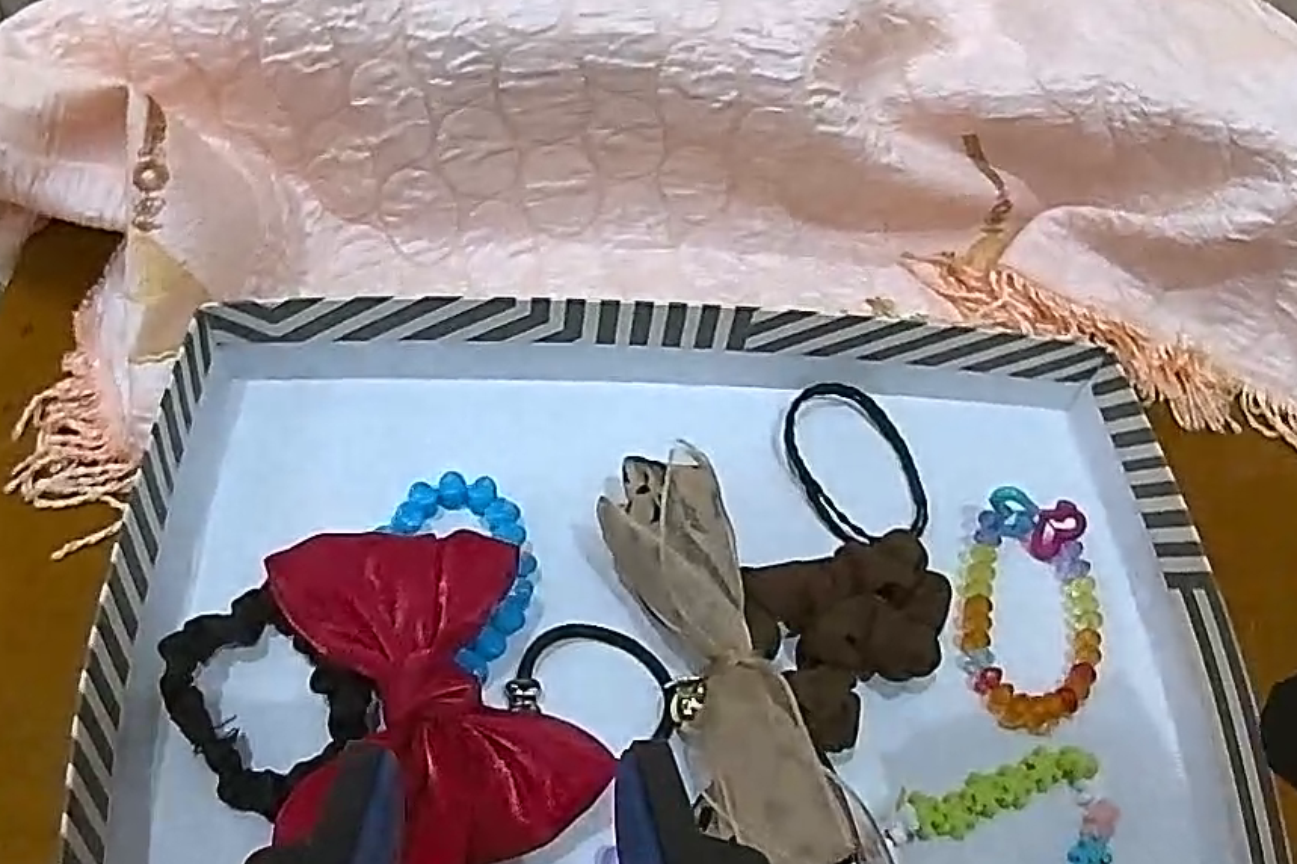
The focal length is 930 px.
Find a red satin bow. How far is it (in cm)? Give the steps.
Pixel: (381, 603)
Edge pixels: (390, 533), (507, 859)
Apparent span = √((507 - 390)² + (859 - 533)²) = 346 px
Real span ≈ 9.2 cm
Distance from the camera = focal length · real span / apparent span = 930 · 9.2 / 346 = 24.7 cm
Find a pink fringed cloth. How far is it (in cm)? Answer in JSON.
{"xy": [574, 11], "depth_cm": 27.9}
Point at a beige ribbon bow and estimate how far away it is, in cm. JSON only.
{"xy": [666, 535], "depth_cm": 24.0}
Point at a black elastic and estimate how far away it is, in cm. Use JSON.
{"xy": [843, 393], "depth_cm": 31.0}
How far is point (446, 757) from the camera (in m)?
0.220
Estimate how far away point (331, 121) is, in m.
0.315
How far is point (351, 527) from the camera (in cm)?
28.3
